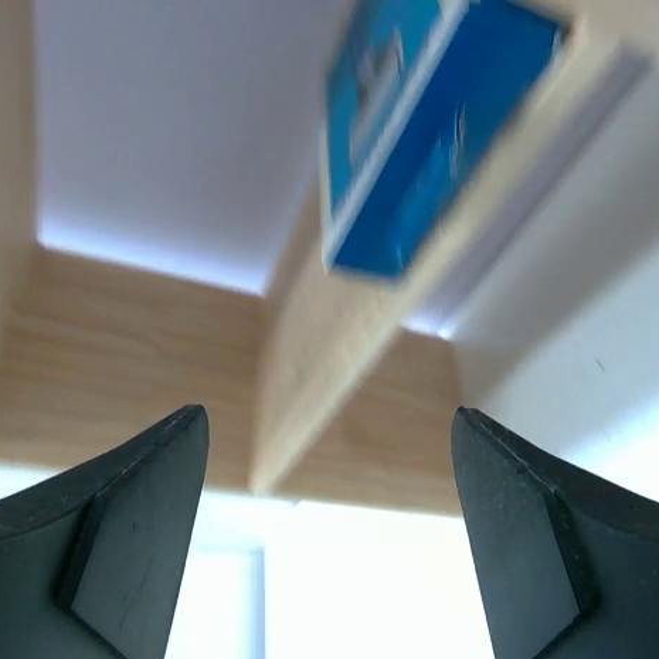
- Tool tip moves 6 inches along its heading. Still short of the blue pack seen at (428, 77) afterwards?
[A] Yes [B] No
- [B]
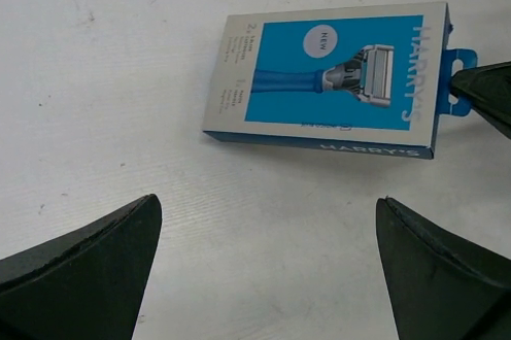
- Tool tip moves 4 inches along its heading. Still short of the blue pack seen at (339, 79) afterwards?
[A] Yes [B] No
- [A]
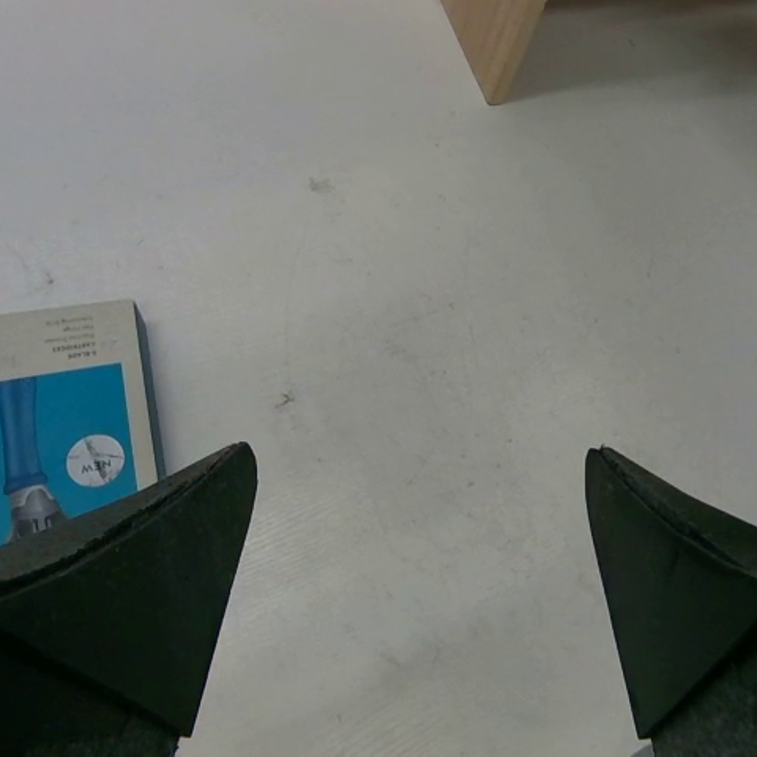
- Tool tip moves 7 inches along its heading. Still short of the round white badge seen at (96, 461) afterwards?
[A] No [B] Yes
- [A]
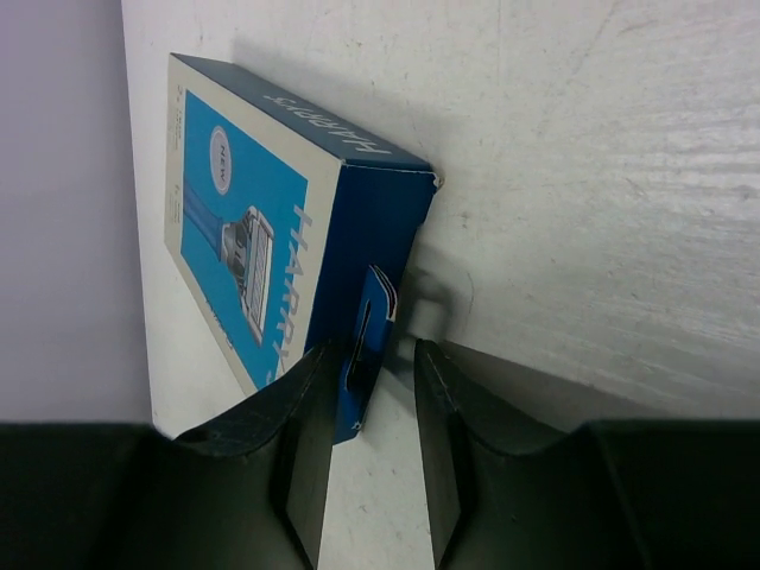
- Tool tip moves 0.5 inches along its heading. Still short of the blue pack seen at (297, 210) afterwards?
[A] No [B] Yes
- [B]
